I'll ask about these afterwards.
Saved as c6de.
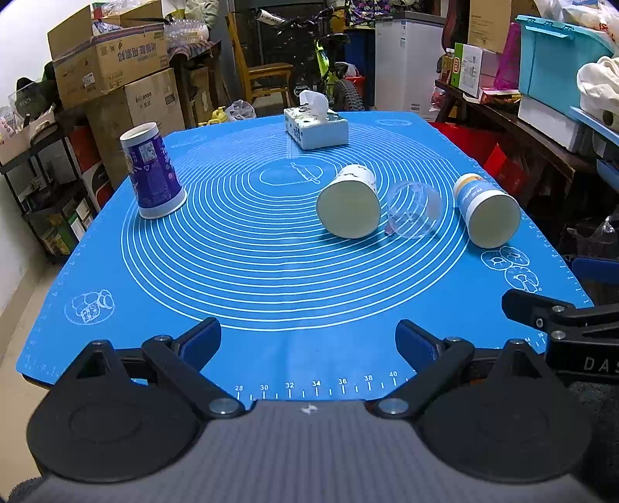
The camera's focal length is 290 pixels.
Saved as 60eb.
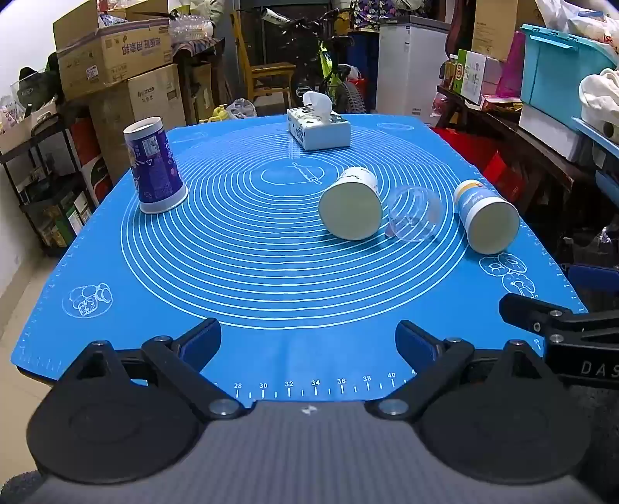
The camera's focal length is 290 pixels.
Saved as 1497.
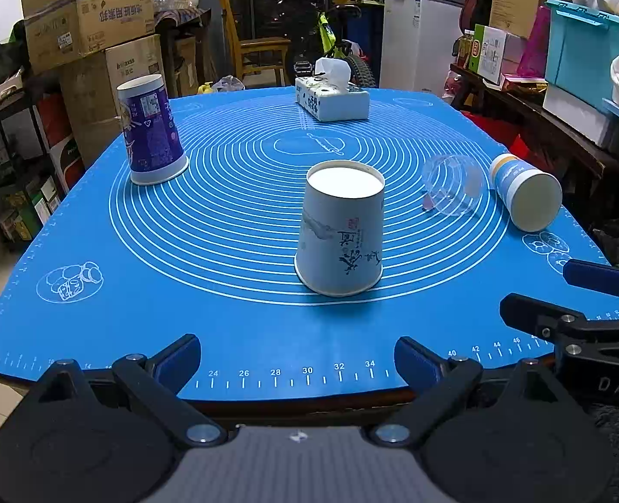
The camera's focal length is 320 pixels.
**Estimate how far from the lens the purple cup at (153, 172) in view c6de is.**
33.7 cm

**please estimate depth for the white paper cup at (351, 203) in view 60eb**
29.3 cm

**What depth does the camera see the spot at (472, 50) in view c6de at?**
78.1 cm

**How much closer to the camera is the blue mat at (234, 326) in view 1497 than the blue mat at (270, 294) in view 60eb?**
5.3 cm

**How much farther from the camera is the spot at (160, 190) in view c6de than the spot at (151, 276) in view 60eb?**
7.1 cm

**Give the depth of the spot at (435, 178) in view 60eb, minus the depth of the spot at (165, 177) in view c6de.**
7.9 cm

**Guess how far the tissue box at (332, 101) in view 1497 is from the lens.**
47.3 cm

